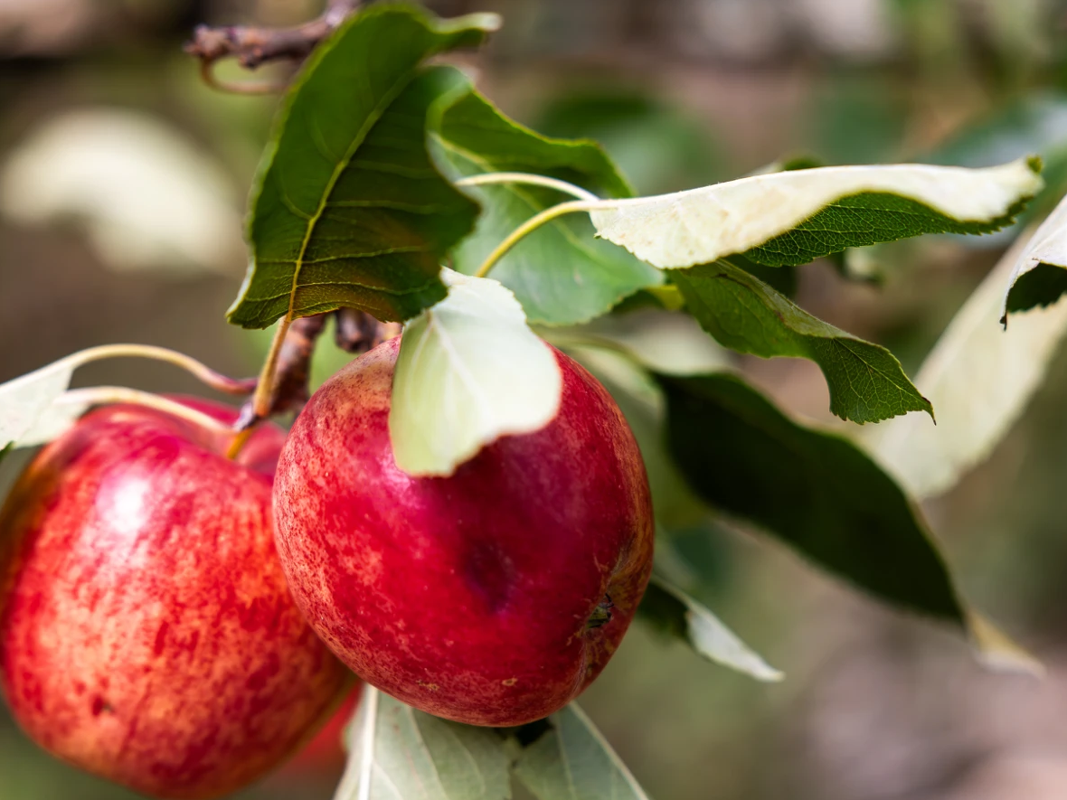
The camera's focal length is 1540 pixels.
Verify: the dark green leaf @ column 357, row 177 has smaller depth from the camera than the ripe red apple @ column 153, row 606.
yes
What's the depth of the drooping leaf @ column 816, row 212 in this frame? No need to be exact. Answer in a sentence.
In this image, the depth of the drooping leaf @ column 816, row 212 is roughly 235mm.
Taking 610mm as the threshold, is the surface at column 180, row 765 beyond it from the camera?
no
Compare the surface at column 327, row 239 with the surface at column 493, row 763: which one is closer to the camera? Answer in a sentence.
The nearer to the camera, of the surface at column 327, row 239 and the surface at column 493, row 763, is the surface at column 327, row 239.
